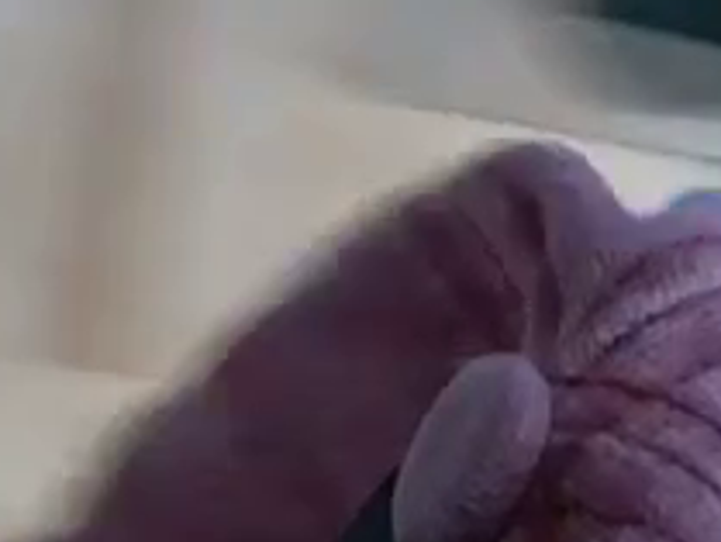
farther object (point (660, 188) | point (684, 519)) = point (660, 188)
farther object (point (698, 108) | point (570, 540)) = point (698, 108)
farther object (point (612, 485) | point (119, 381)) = point (119, 381)
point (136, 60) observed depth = 47.7 cm
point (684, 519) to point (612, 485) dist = 0.6 cm
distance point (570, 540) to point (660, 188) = 47.6 cm
